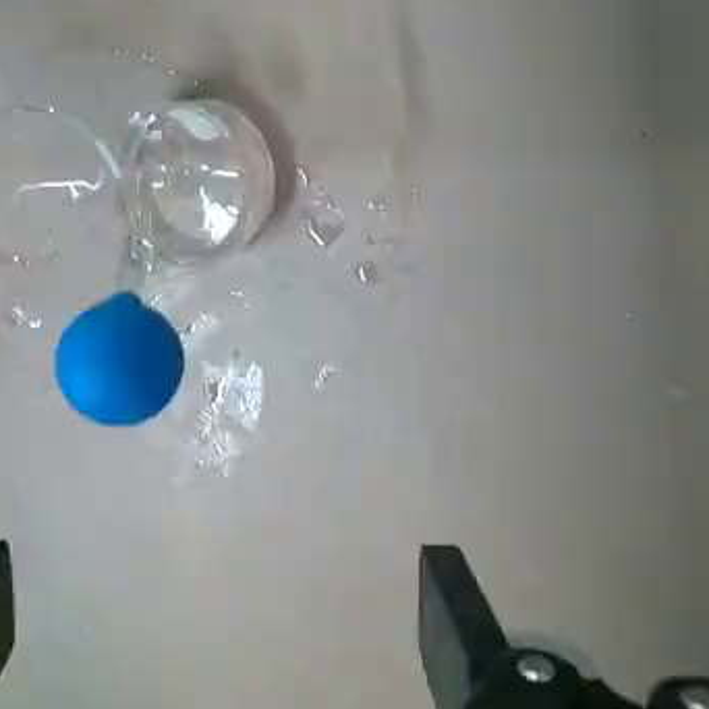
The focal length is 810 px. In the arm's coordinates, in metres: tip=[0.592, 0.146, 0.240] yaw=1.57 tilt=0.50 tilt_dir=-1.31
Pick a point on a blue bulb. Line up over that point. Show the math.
Blue bulb: pixel (121, 351)
Spot straight below the gripper: (493, 288)
Gap right in the image ≈ -0.052 m
Gap up in the image ≈ 0.024 m, after correcting for the viewing angle (in raw pixels, the point is below the landing spot)
Image right, in the arm's axes = (cos(yaw), sin(yaw)) = (cos(1.57), sin(1.57)) = (0.001, 1.000)
Image up, in the arm's axes = (-sin(yaw), cos(yaw)) = (-1.000, 0.001)
Move = gap right · image right + gap up · image up = -0.052 · (0.001, 1.000) + 0.024 · (-1.000, 0.001) = (-0.024, -0.052) m
New position = tip + move = (0.592, 0.146) + (-0.024, -0.052) = (0.568, 0.094) m
Distance to move = √((-0.024)² + (-0.052)²) = 0.057 m
Already lined up (within 0.02 m)? 0.057 ≥ 0.02, so no
